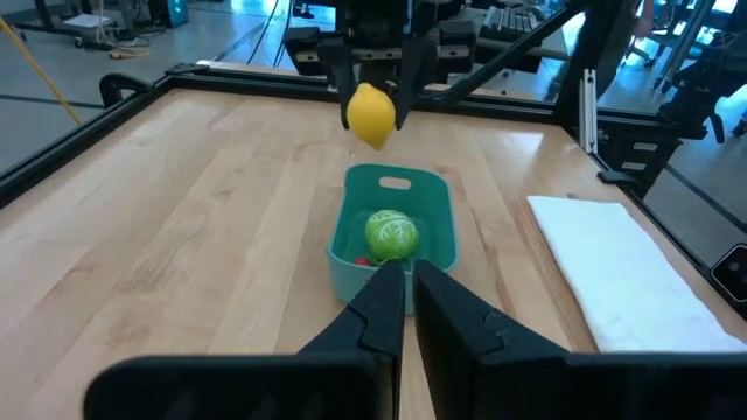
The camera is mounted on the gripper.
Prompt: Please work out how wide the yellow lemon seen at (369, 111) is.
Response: 4.2 cm

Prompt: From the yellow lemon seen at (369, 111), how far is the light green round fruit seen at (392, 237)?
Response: 10.9 cm

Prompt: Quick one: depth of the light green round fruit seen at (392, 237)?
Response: 33.2 cm

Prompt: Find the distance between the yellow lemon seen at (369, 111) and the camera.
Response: 31.3 cm

